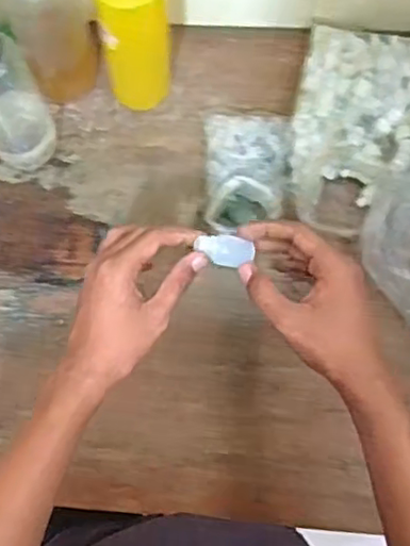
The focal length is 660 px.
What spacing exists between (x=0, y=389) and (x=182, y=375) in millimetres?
176

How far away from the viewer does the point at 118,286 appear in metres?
0.467

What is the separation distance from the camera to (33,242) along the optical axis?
665 mm

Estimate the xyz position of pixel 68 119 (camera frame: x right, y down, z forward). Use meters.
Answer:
(-0.140, -0.153, 0.685)

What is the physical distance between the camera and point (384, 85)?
67.7 cm

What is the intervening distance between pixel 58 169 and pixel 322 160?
258mm

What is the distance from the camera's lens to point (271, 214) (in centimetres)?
64.7

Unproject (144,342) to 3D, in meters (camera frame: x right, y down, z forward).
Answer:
(-0.045, 0.051, 0.478)

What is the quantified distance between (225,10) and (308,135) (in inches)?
6.07

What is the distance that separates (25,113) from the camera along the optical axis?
635 mm

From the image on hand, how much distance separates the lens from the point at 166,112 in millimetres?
689

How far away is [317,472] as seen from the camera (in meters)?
0.617

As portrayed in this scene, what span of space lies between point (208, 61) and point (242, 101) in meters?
0.054

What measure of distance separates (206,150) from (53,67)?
0.165 metres

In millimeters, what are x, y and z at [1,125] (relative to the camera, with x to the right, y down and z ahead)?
(-194, -139, 632)

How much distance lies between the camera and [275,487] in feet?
2.017

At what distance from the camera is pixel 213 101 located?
27.15 inches

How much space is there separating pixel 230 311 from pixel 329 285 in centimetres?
18.0
